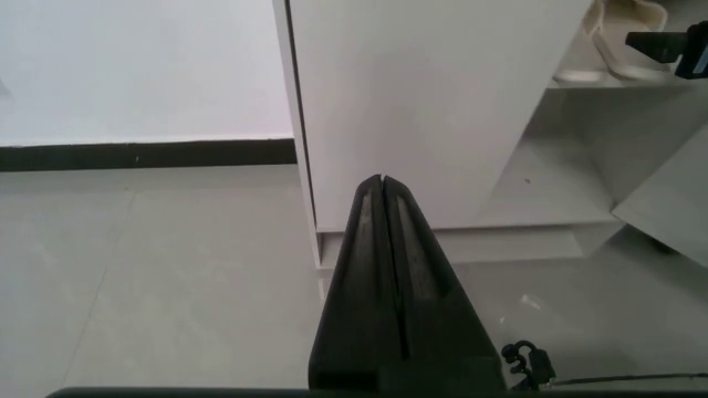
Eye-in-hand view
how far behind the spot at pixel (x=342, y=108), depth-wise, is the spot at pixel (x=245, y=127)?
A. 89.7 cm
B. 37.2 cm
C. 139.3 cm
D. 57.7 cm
B
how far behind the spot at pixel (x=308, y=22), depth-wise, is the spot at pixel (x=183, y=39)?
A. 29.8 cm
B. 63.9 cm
A
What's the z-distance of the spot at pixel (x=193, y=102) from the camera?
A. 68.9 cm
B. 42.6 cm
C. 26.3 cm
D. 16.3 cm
A
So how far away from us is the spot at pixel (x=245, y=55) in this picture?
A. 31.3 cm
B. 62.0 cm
B
